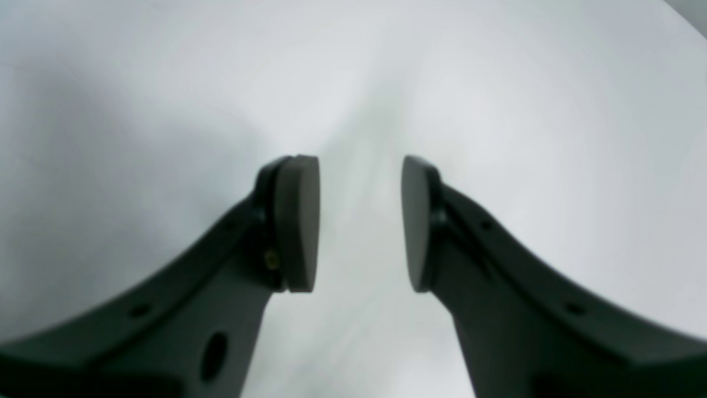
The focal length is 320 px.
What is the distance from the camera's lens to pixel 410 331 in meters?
0.230

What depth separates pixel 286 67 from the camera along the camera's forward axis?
0.263m

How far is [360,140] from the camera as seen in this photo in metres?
0.260

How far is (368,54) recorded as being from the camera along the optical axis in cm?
28.3

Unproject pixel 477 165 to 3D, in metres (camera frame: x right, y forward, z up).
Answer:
(0.108, 0.277, 0.029)

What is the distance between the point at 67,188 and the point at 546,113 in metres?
0.393

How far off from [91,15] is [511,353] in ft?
1.100

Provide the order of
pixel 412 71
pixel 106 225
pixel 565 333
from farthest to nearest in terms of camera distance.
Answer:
pixel 412 71 → pixel 106 225 → pixel 565 333

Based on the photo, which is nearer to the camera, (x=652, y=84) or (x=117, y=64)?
(x=117, y=64)

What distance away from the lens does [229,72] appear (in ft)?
0.826

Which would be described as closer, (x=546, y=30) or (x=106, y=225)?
(x=106, y=225)

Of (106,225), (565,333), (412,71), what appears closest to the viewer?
(565,333)

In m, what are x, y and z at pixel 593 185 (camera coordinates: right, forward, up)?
(0.226, 0.298, 0.013)

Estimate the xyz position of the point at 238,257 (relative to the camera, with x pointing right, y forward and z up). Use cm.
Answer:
(-2.8, 7.8, -1.4)

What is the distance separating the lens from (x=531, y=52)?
12.76 inches

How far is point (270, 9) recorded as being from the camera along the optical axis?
0.899 ft

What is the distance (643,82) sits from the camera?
349mm

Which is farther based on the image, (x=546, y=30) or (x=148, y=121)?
(x=546, y=30)

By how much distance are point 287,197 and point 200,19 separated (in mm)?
247

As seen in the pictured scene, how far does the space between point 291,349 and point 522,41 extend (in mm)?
356

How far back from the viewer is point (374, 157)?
0.259 meters

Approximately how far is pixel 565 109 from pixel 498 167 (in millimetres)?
109

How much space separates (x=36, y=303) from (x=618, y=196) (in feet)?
1.502
